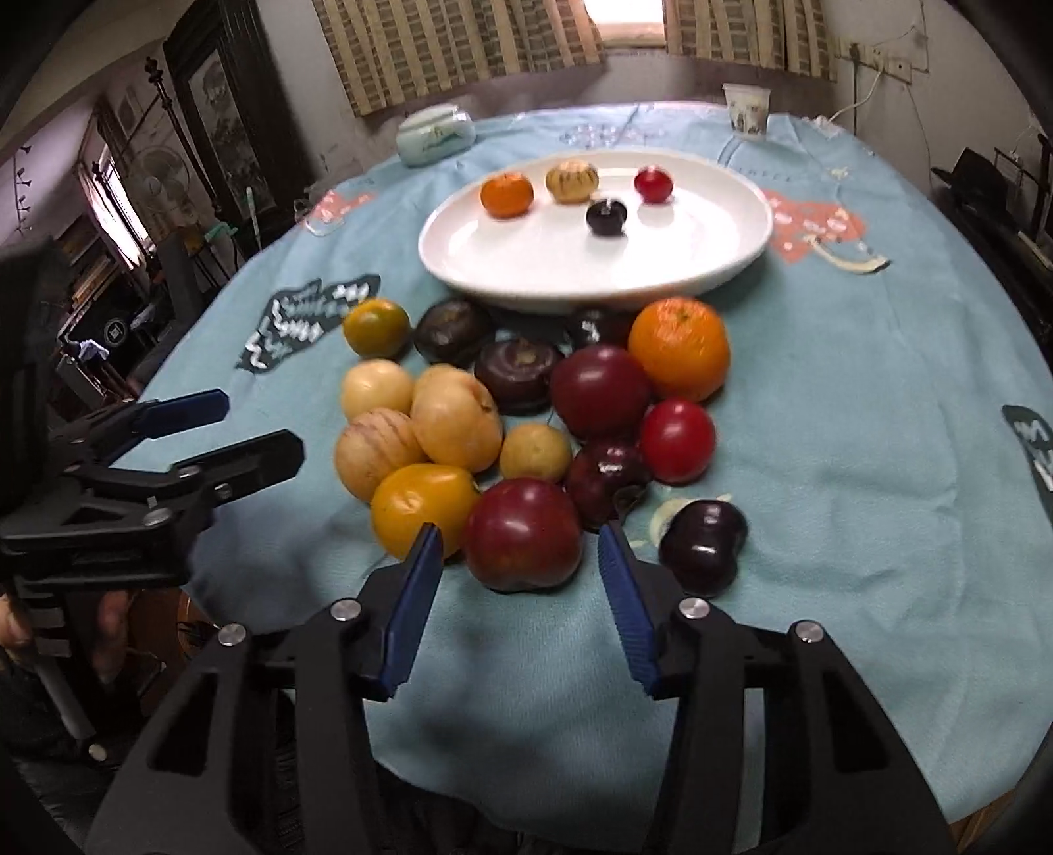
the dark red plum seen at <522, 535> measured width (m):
0.038
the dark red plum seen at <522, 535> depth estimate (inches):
4.7
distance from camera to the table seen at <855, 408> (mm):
144
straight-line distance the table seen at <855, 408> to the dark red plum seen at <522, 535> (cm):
16.6
